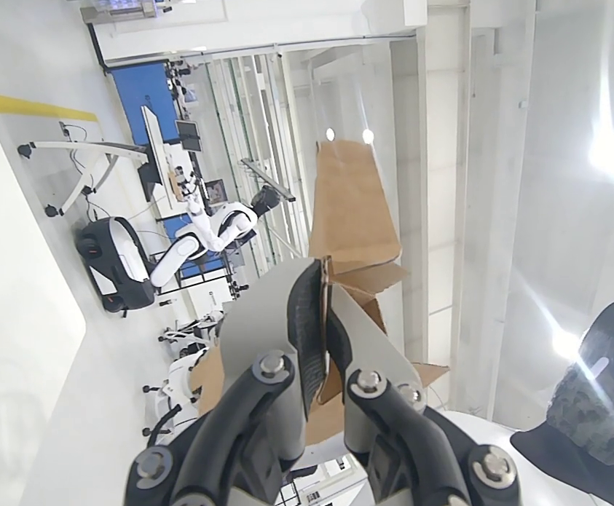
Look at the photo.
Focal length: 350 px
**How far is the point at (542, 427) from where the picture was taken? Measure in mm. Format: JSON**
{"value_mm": 442}

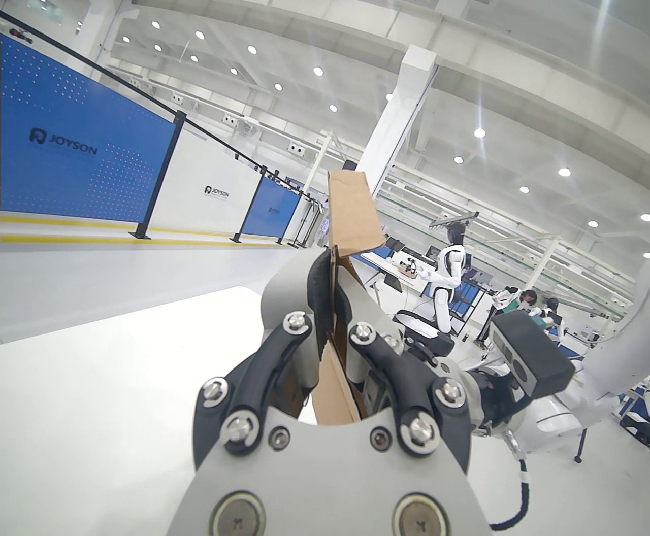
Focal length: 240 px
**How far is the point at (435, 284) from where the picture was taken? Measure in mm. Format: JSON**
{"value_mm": 2757}

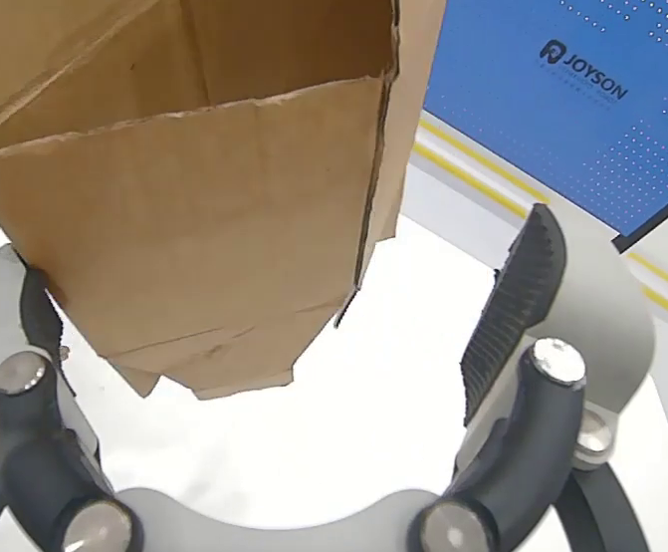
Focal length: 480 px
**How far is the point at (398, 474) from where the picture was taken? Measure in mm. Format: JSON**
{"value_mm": 388}

